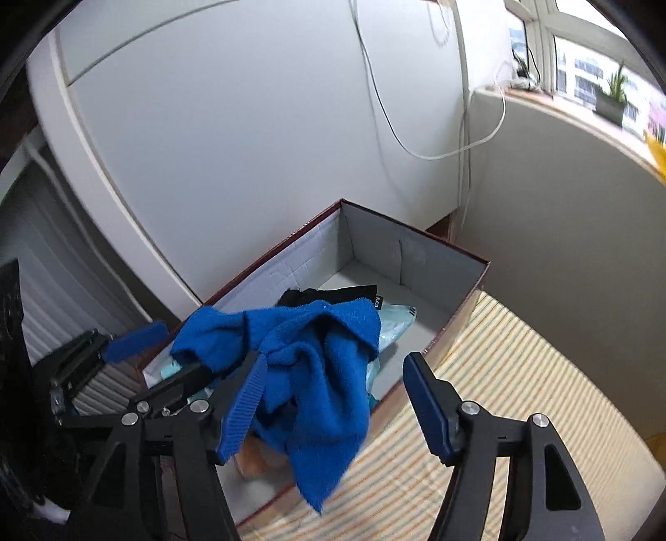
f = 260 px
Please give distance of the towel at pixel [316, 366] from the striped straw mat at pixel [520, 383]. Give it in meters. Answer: 0.225m
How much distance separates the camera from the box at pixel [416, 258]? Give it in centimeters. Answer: 26.2cm
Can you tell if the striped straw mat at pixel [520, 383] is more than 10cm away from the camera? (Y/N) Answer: Y
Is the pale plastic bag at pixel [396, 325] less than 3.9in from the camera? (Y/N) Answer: N
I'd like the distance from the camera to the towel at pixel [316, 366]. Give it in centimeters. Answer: 14.2cm
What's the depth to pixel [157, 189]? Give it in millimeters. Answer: 220mm
